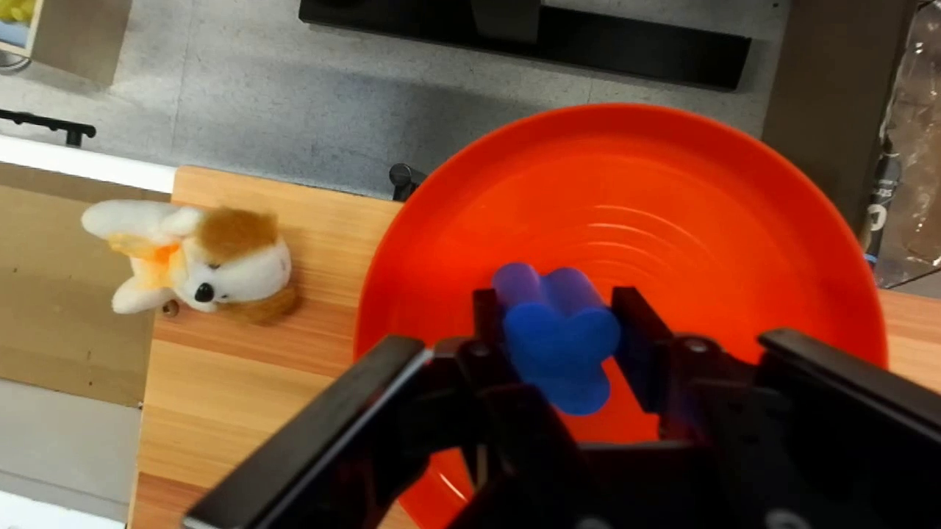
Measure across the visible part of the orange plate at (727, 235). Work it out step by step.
Real size ≈ 15.3 cm
Edge pixels: (389, 228), (853, 237)
Size in the image = √((853 − 389)² + (237 − 228)²) = 464 px
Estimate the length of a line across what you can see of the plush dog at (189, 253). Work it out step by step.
Real size ≈ 3.8 cm
Edge pixels: (186, 305), (192, 206)
Size in the image = √((192 − 186)² + (305 − 206)²) = 99 px
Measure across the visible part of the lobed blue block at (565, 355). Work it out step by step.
Real size ≈ 4.7 cm
Edge pixels: (550, 272), (577, 415)
Size in the image = √((577 − 550)² + (415 − 272)²) = 146 px
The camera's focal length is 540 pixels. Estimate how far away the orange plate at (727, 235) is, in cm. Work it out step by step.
Depth = focal length × real size / size in the image = 540 × 15.3 / 464 = 17.8 cm
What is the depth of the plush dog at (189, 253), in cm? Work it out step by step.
Depth = focal length × real size / size in the image = 540 × 3.8 / 99 = 20.7 cm
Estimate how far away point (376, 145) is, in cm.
74.8
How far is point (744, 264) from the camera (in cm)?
18.7
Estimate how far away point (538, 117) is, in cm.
19.4
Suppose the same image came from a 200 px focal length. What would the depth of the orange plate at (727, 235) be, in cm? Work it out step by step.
Depth = focal length × real size / size in the image = 200 × 15.3 / 464 = 6.6 cm
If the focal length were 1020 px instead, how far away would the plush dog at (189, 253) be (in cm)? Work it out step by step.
Depth = focal length × real size / size in the image = 1020 × 3.8 / 99 = 39.2 cm
